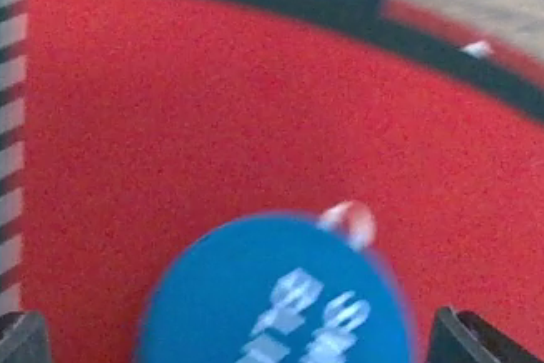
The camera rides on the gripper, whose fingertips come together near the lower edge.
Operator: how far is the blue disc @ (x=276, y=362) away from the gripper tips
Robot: 1.5 cm
